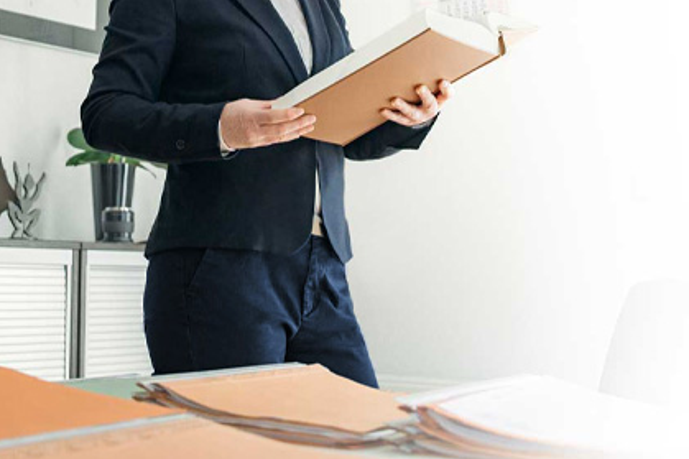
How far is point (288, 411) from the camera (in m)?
0.804
